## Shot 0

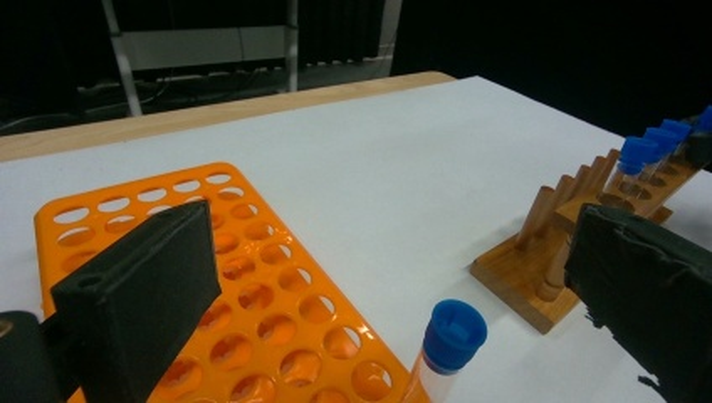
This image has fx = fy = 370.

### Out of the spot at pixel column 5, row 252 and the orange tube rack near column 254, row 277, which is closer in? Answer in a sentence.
Pretty sure it's the orange tube rack near column 254, row 277.

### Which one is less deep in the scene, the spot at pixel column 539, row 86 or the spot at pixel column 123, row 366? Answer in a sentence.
The spot at pixel column 123, row 366 is closer.

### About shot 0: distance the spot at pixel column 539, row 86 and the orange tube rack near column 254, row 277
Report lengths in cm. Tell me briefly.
About 113.0 centimetres.

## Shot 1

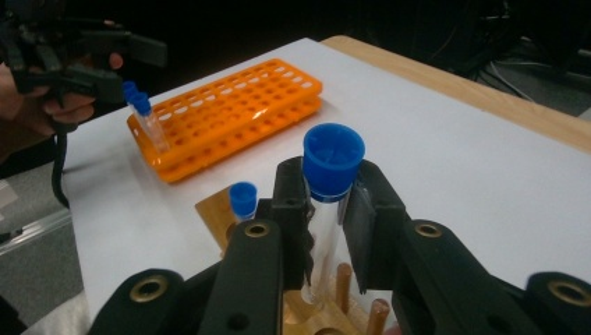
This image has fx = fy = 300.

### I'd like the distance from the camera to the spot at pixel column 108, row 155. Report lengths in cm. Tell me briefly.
Approximately 42.3 centimetres.

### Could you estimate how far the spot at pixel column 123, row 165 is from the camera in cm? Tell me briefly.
Somewhere near 40.5 centimetres.

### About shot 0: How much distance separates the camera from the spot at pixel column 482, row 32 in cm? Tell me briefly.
Close to 120.4 centimetres.

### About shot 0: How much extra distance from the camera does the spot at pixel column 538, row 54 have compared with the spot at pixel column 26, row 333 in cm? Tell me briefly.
Just about 100.8 centimetres.

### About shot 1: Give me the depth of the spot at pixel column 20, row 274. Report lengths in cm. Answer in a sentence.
The camera is 105.4 centimetres from the spot at pixel column 20, row 274.

